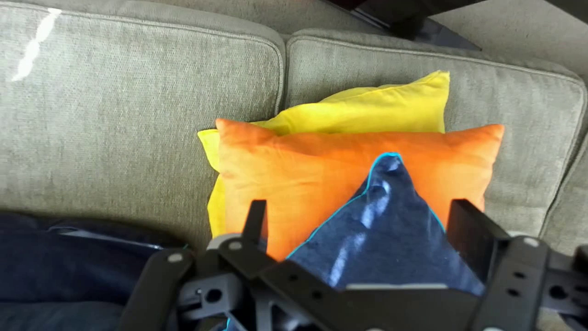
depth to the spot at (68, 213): 594 mm.
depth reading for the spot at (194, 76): 541 mm.
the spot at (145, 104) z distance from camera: 545 mm.
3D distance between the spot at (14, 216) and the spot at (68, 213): 76 mm.
